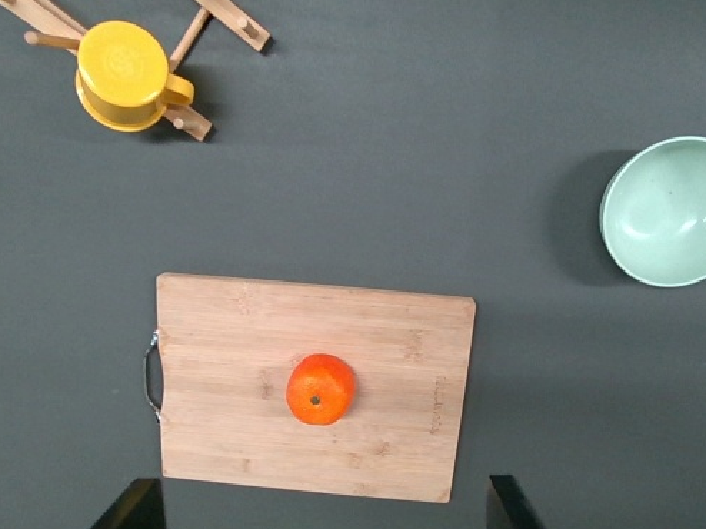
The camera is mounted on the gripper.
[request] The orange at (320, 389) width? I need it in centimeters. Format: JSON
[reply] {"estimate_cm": 7.0}
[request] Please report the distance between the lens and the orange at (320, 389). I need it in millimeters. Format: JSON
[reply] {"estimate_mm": 534}
